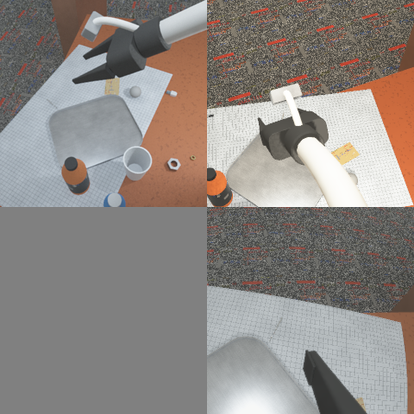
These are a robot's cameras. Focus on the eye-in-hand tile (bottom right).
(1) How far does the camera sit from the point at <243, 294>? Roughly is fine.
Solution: 437 mm
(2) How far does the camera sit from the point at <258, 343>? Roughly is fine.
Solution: 378 mm
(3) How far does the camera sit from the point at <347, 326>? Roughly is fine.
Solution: 455 mm
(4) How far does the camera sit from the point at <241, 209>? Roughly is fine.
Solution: 1809 mm
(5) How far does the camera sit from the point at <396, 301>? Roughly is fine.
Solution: 1514 mm
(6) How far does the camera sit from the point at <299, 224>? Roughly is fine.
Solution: 1805 mm
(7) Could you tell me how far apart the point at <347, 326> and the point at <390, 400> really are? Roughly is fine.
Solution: 196 mm
